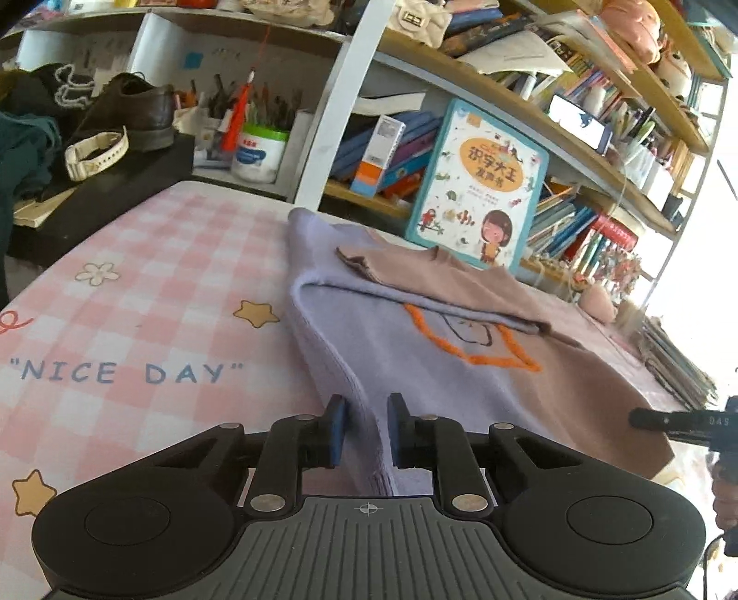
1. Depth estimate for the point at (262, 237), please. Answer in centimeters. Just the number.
37.9
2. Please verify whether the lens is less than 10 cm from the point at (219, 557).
Yes
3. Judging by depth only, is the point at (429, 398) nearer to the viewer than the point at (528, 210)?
Yes
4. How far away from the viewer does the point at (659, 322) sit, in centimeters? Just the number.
64.2
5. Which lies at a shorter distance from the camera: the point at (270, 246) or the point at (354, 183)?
point at (270, 246)
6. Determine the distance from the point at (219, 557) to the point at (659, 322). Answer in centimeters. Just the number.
96.5
